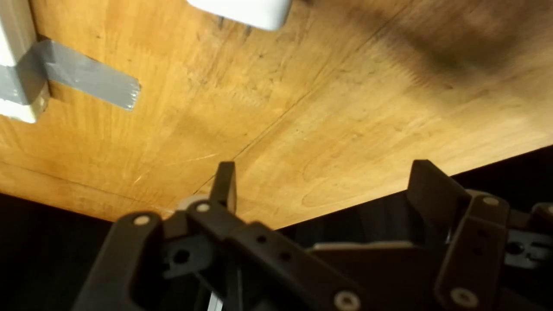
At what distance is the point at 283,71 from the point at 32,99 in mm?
176

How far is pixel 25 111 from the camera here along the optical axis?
0.23 meters

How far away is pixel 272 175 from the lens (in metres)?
0.32

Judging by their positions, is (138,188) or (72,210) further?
(72,210)

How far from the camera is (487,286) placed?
0.231 ft

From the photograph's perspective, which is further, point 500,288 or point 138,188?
point 138,188

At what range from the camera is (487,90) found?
176 mm

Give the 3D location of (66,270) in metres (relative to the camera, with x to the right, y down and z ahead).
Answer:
(-0.408, 0.219, 0.612)

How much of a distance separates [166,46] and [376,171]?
0.19 meters

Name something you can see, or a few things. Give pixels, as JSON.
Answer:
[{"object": "adapter", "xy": [252, 9]}]

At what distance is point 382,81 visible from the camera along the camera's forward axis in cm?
18.3

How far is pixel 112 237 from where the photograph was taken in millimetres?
94

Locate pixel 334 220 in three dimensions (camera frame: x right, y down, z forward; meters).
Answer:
(0.076, 0.085, 0.427)

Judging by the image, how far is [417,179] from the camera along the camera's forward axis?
6.06 inches

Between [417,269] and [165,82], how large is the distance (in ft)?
0.63

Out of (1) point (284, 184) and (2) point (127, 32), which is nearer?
(2) point (127, 32)

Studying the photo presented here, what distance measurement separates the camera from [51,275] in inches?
23.64

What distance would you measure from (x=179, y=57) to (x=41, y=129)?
0.22 meters
